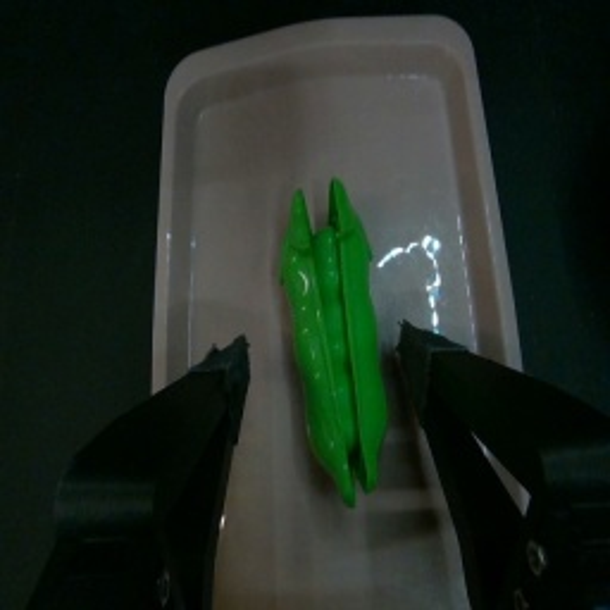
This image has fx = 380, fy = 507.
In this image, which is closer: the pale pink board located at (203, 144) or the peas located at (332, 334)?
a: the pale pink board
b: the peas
b

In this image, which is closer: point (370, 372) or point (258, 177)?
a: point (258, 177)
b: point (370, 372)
b

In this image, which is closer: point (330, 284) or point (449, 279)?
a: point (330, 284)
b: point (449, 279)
a

